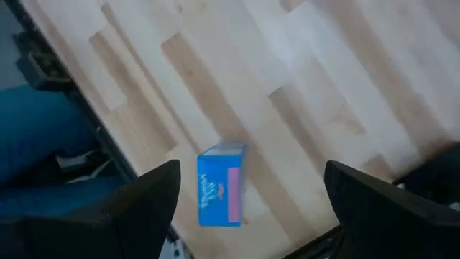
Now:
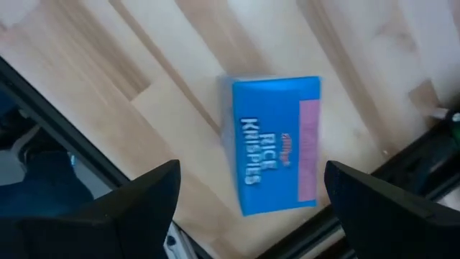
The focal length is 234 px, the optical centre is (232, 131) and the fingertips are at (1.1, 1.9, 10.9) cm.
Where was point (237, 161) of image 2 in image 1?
[197, 195]
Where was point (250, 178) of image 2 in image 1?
[203, 204]
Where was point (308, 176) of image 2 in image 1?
[233, 207]
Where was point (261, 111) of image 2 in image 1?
[209, 171]
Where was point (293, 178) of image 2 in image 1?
[225, 207]
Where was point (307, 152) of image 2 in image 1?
[231, 194]
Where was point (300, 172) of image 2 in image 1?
[229, 204]
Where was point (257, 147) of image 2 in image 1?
[206, 189]
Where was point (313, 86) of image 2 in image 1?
[235, 161]
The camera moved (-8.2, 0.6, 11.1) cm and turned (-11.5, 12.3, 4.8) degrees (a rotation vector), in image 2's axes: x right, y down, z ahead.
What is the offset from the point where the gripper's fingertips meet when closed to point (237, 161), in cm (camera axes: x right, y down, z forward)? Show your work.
In image 1: (197, 195)
Lens distortion: small
With the camera's turn undone = (197, 195) rotated by (11.5, -12.3, -4.8) degrees = (149, 153)
Parallax in x = 149 - 237 = -88 px
Pixels from centre = 149 - 232 = -83 px
Depth = (focal length * move right - pixels from centre * move ahead) / parallax = (234 * (-8.2) - (-83) * 11.1) / (-88) = (-1918.8 - (-921.3)) / (-88) = -997.5 / (-88) = 11.3 cm
Right of the camera = (x - centre x) * depth / focal length = (237 - 232) * 11.3 / 234 = 0.2 cm
Down from the camera = (y - centre y) * depth / focal length = (161 - 131) * 11.3 / 234 = 1.4 cm
Offset = (right, down, depth) - fingertips = (0.2, 1.4, 11.3) - (1.1, 1.9, 10.9) = (-0.9, -0.5, 0.4) cm
Between the fingers? maybe
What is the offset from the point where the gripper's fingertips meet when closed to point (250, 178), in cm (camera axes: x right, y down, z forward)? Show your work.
In image 1: (203, 204)
Lens distortion: small
With the camera's turn undone = (203, 204) rotated by (11.5, -12.3, -4.8) degrees = (157, 161)
Parallax in x = 157 - 250 = -93 px
Pixels from centre = 157 - 232 = -75 px
Depth = (focal length * move right - pixels from centre * move ahead) / parallax = (234 * (-8.2) - (-75) * 11.1) / (-93) = (-1918.8 - (-832.5)) / (-93) = -1086.3 / (-93) = 11.7 cm
Right of the camera = (x - centre x) * depth / focal length = (250 - 232) * 11.7 / 234 = 0.9 cm
Down from the camera = (y - centre y) * depth / focal length = (178 - 131) * 11.7 / 234 = 2.4 cm
Offset = (right, down, depth) - fingertips = (0.9, 2.4, 11.7) - (1.1, 1.9, 10.9) = (-0.2, 0.5, 0.8) cm
Between the fingers? maybe
